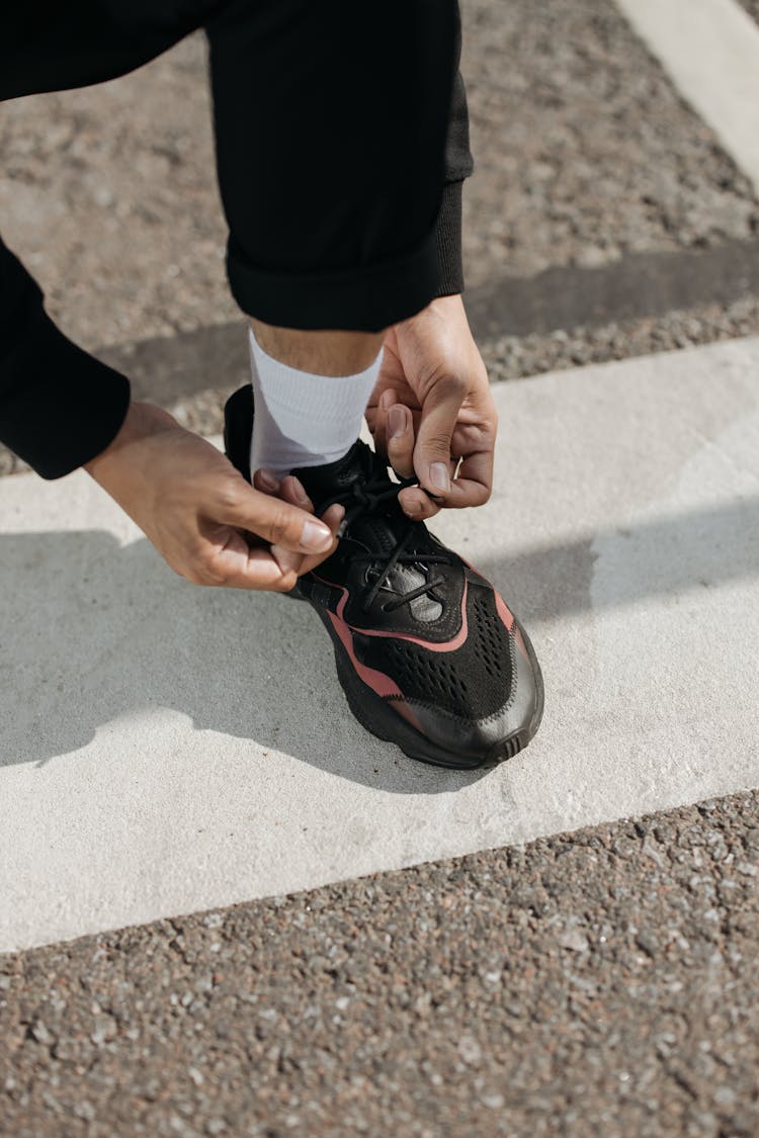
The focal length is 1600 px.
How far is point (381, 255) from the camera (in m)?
0.847
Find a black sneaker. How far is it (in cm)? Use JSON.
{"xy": [409, 618], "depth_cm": 101.5}
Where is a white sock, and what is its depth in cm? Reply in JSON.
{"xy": [304, 413], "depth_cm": 96.1}
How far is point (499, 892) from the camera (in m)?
0.947
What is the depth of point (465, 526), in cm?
116.4
